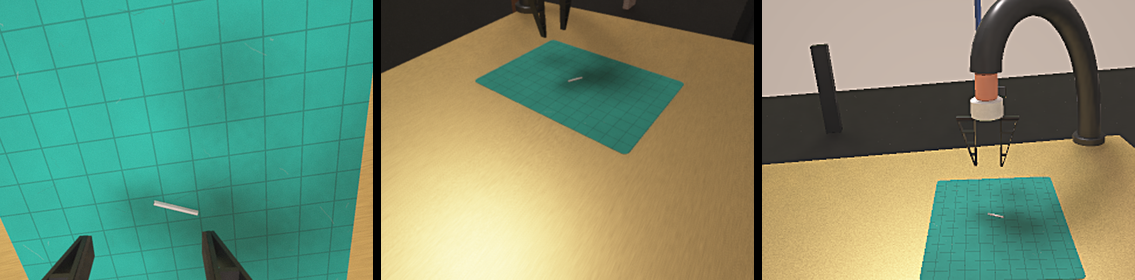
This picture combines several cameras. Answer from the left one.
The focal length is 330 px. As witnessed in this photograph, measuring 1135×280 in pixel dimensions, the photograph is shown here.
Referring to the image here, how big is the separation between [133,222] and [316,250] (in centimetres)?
15.7

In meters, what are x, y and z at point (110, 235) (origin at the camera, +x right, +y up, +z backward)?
(-0.062, -0.078, -0.263)

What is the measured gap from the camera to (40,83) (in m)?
0.209

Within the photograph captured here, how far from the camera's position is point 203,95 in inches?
8.67

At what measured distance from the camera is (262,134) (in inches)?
9.25

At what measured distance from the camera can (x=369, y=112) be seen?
0.235m

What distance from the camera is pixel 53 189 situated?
24.2cm

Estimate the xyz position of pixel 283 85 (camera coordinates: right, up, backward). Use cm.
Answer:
(6.4, 3.5, -22.1)

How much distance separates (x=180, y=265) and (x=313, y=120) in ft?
0.525

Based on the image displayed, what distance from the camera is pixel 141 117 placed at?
0.733 ft

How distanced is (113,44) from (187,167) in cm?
10.0

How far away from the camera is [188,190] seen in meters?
0.250

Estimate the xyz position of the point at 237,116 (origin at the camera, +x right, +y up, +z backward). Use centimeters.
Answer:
(3.5, 1.6, -22.8)

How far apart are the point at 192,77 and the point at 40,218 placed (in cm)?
16.1

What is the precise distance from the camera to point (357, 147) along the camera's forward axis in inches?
9.61

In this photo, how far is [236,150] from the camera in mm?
239
